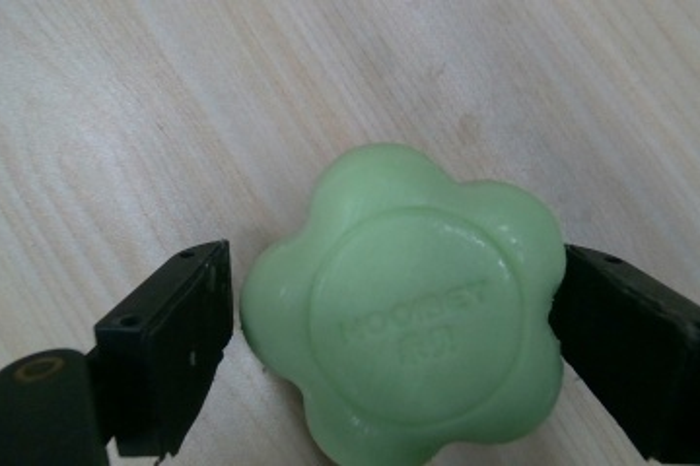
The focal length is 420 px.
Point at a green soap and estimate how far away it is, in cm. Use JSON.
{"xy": [397, 298], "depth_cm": 7.6}
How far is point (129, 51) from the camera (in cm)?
11.0
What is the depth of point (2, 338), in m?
0.111
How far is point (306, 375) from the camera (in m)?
0.078
